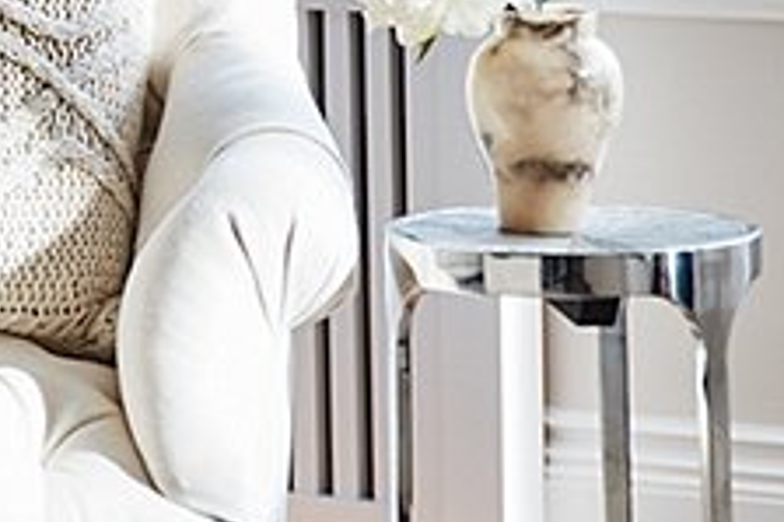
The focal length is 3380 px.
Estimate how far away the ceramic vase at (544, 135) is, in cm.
233.6
